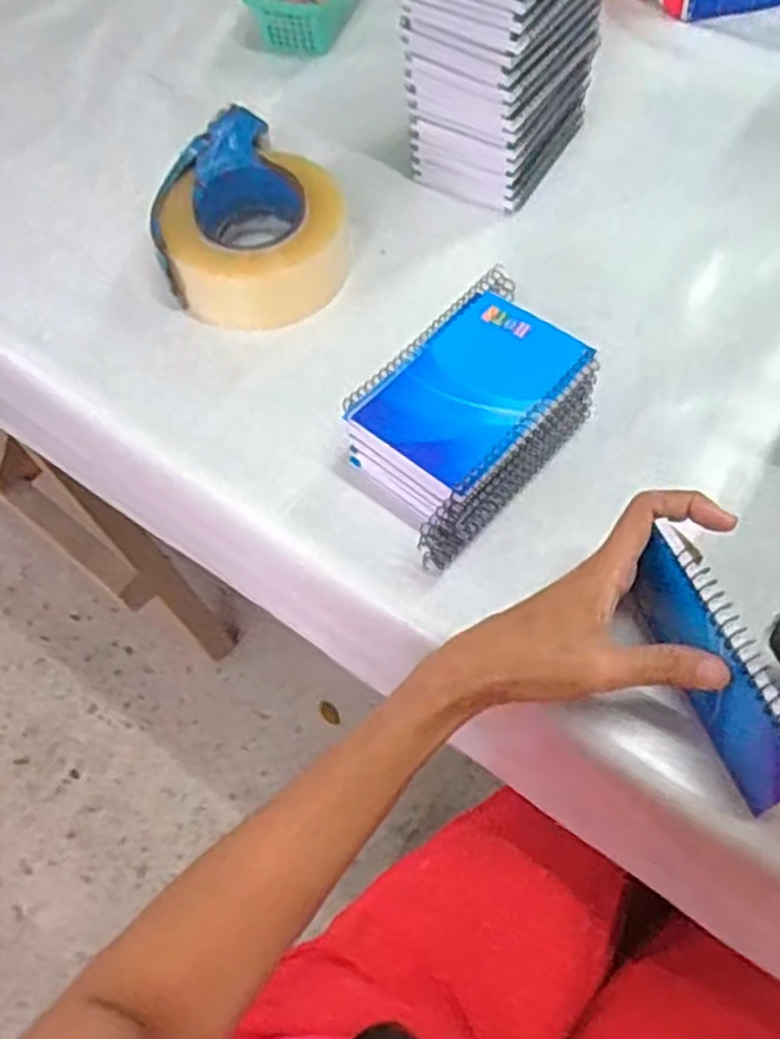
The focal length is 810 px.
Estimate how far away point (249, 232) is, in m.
0.545
